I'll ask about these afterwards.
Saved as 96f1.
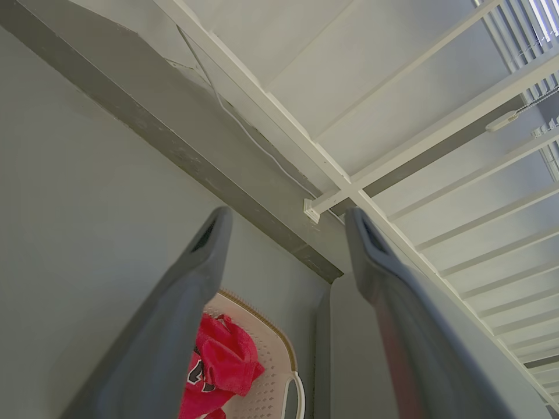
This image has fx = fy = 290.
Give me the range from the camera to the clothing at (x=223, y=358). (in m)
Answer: 0.443
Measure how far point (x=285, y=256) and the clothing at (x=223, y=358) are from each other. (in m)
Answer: 0.468
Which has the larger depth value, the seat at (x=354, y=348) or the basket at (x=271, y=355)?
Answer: seat
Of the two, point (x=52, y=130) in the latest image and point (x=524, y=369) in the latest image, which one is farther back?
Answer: point (x=524, y=369) in the latest image
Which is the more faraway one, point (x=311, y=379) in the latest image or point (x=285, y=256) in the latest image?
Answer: point (x=285, y=256) in the latest image
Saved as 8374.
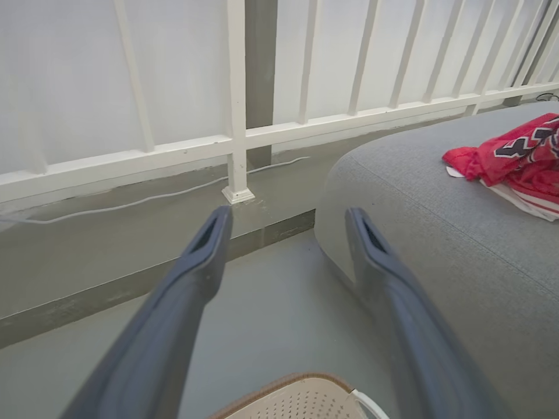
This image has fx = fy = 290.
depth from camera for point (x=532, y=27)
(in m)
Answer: 1.197
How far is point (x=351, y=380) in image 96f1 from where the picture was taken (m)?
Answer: 0.577
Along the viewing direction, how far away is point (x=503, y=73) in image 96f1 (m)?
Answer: 0.850
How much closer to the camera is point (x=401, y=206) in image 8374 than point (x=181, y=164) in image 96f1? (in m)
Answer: 0.298
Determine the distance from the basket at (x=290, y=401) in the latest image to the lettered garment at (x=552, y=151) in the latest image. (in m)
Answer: 0.475
